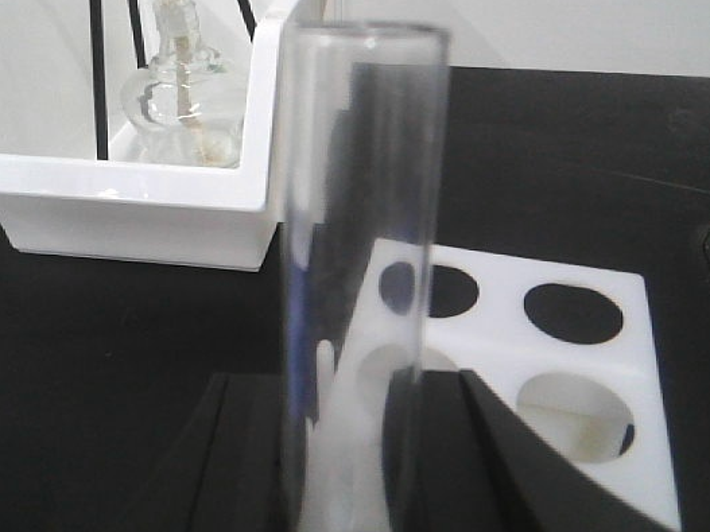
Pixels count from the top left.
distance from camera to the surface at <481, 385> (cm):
10.6
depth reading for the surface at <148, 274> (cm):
32.8
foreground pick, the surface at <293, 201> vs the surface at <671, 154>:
surface at <293, 201>
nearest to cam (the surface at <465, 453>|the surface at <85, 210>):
surface at <465, 453>
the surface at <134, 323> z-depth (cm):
30.2
